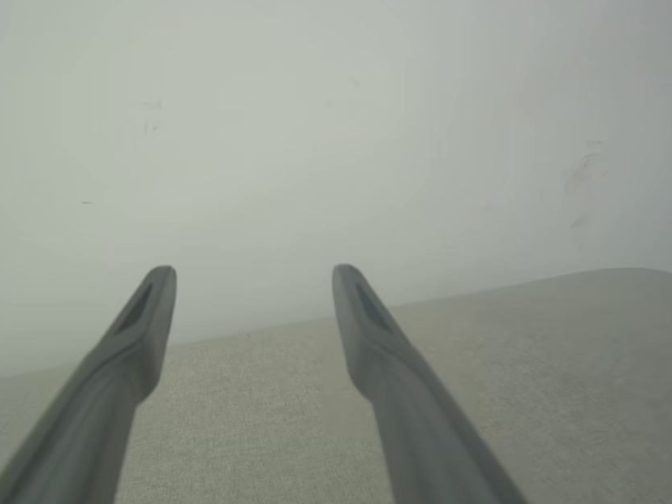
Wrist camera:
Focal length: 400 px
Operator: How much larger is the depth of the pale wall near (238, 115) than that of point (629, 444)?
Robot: roughly 22.6 cm
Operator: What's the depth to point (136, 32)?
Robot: roughly 46.6 cm
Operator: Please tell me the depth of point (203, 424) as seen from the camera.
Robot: roughly 32.4 cm
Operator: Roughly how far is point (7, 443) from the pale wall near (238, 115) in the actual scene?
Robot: roughly 45.8 cm
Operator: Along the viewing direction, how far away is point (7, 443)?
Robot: roughly 29.7 cm
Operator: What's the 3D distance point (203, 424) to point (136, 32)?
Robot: roughly 47.3 cm
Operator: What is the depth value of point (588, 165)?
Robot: roughly 78.8 cm
